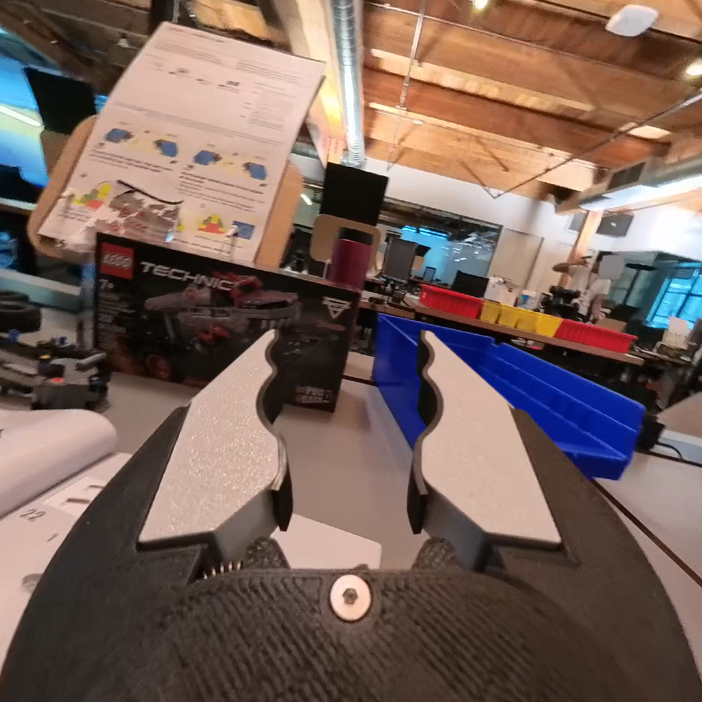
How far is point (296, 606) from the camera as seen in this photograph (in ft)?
0.15

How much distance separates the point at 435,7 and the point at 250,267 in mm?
4602

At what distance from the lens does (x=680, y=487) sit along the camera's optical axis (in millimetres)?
423

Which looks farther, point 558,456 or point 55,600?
point 558,456

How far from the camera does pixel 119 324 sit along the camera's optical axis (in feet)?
1.14

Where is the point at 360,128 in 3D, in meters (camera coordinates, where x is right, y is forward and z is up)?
(0.140, 4.920, 3.117)

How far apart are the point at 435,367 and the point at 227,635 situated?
0.272 feet

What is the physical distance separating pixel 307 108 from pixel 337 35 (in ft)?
11.12

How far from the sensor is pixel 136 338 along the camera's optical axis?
0.35 m

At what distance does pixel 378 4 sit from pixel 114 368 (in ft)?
15.90

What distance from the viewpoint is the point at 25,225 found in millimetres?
1840

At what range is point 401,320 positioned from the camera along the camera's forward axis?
55.2 centimetres

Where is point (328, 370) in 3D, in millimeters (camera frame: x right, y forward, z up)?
(-25, 374, -24)

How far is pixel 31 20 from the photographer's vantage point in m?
4.95

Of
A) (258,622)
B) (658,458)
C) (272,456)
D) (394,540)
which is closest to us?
(258,622)

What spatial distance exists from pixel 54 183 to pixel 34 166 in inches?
236.87

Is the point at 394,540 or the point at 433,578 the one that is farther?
the point at 394,540

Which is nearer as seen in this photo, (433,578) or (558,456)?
(433,578)

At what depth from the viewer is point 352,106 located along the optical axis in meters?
4.24

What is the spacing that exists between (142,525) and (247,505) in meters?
0.02

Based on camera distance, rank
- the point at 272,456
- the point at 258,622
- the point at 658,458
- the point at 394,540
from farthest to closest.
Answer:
the point at 658,458
the point at 394,540
the point at 272,456
the point at 258,622

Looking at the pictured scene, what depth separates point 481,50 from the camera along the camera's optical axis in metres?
3.71

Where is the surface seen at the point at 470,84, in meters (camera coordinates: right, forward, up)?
(1.575, 4.585, 3.472)
